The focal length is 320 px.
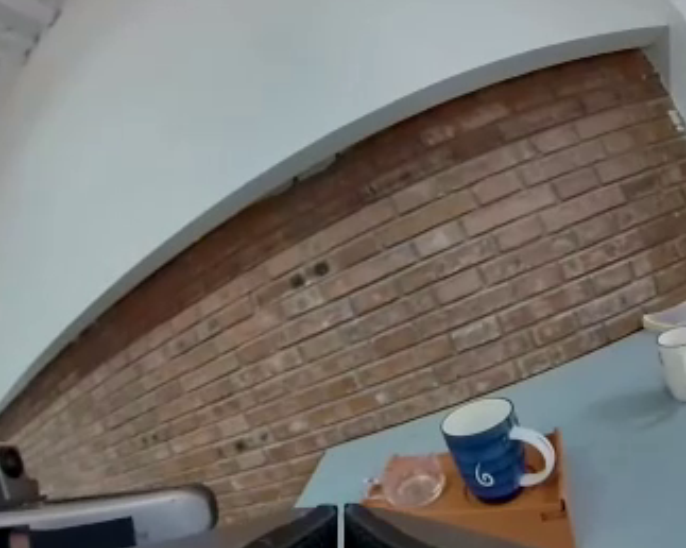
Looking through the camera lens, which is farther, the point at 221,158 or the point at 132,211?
the point at 132,211

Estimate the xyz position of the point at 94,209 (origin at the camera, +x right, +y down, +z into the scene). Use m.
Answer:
(-0.709, -0.221, 0.814)

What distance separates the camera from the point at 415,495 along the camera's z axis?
309mm

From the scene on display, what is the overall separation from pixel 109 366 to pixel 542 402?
1.31 m

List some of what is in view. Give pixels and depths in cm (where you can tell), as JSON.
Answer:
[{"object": "clear glass cup", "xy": [415, 487]}, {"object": "orange wooden board", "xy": [506, 517], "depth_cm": 22.7}, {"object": "blue mug", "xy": [491, 449], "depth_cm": 24.4}]

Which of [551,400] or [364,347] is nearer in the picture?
[551,400]

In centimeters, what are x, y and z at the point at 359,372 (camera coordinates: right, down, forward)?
(4.3, 24.2, 76.2)

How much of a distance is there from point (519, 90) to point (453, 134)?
0.679ft

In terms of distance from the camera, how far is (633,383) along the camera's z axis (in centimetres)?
42.6

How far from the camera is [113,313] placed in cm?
96.0

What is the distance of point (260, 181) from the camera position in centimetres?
72.3

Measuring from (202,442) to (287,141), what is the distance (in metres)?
0.89

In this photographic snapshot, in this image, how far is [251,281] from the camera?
0.84 meters

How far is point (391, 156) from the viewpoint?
771 mm

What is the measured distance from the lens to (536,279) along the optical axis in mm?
682

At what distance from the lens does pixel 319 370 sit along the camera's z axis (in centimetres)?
78.6

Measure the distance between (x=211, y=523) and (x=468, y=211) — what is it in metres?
0.75

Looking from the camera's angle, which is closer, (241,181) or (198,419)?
(241,181)
